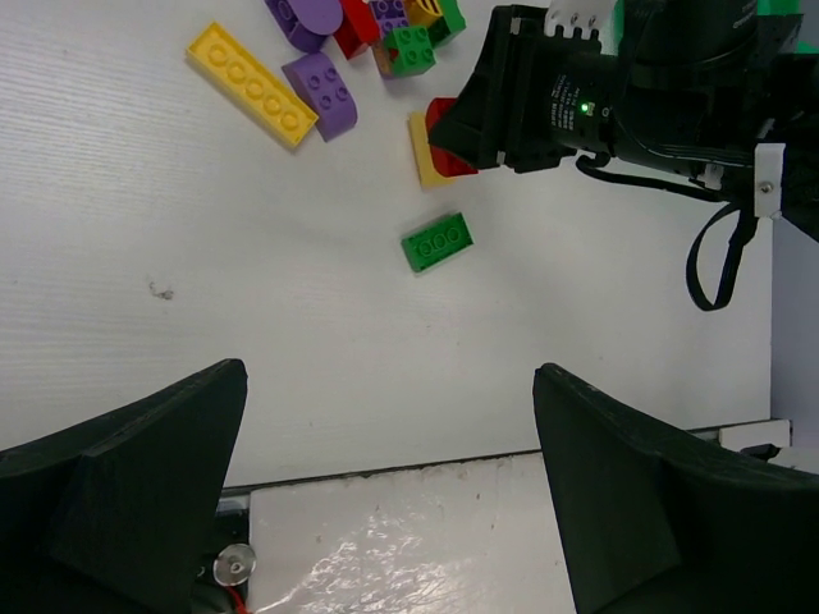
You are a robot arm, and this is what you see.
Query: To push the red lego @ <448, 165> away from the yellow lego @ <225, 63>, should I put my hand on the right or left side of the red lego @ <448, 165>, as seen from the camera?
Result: Left
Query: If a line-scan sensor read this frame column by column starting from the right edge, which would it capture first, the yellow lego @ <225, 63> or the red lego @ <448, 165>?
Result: The red lego
